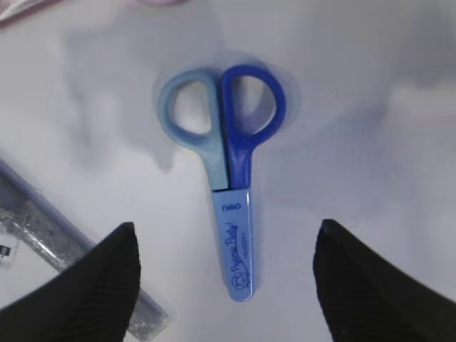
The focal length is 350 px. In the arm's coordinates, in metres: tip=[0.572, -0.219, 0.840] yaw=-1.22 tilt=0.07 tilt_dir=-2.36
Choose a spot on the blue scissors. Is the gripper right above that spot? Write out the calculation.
Blue scissors: at (228, 179)
Spot straight below the gripper: (222, 175)
Offset right in the picture ≈ 0.003 m
Offset up in the picture ≈ -0.002 m
Picture right, in the arm's axes = (cos(yaw), sin(yaw)) = (cos(-1.22), sin(-1.22)) = (0.344, -0.939)
Picture up, in the arm's axes = (-sin(yaw), cos(yaw)) = (0.939, 0.344)
Move = offset right × picture right + offset up × picture up = 0.003 × (0.344, -0.939) + (-0.002) × (0.939, 0.344) = (-0.001, -0.004) m
Goal = tip + move = (0.572, -0.219) + (-0.001, -0.004) = (0.571, -0.223) m
Distance to move = √((-0.001)² + (-0.004)²) = 0.004 m
Lined up (within 0.02 m)? 0.004 < 0.02, so yes
